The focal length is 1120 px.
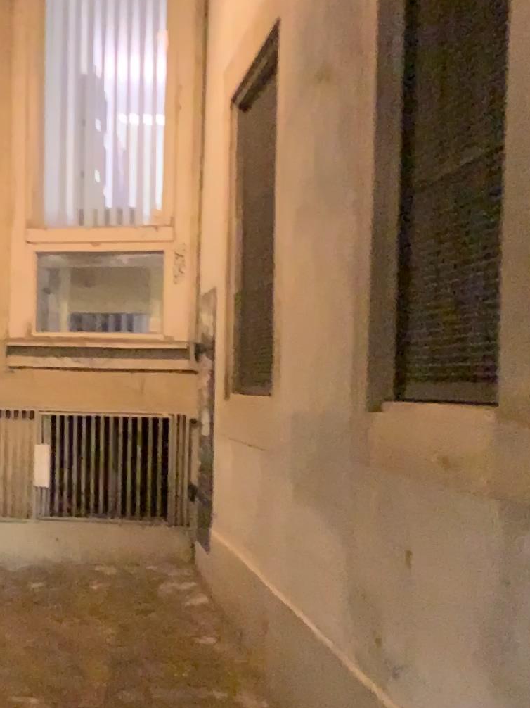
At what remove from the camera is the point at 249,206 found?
493 cm

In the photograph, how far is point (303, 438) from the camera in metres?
3.30

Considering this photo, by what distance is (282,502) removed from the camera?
358 cm

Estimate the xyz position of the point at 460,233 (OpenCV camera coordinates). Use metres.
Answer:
(0.39, -0.24, 2.25)

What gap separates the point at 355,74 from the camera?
292cm

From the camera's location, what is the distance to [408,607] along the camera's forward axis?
7.54 feet

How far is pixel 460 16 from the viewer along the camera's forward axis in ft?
7.58

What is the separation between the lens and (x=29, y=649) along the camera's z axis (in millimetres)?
4027

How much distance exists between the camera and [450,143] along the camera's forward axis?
7.69 ft

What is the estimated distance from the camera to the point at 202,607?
4.67 metres

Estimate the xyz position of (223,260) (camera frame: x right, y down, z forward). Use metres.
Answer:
(-0.18, -0.41, 4.94)

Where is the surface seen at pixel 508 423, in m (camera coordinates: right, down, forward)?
(0.40, 0.11, 1.84)
